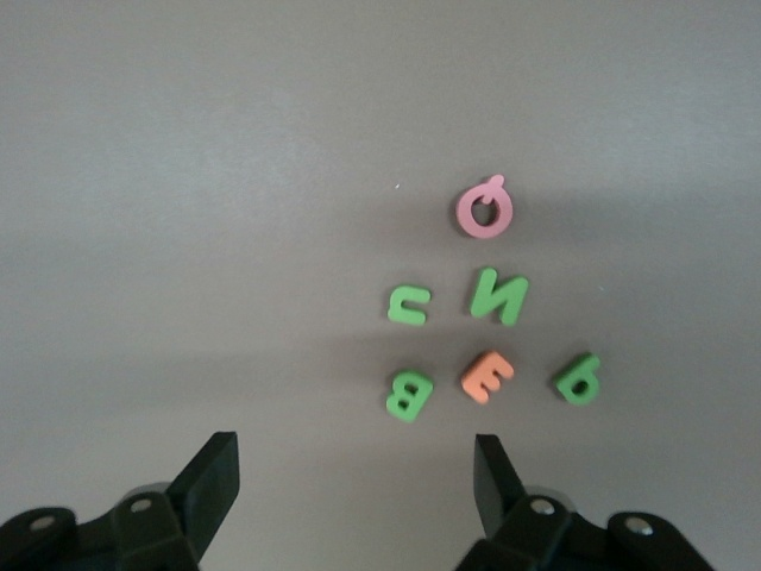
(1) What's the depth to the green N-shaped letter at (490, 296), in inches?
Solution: 11.4 in, roughly.
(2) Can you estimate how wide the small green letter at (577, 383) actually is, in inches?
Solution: Around 1.2 in across.
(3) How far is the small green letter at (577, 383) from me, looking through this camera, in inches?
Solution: Maybe 12.1 in.
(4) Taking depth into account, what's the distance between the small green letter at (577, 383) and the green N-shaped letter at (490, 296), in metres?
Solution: About 0.087 m apart.
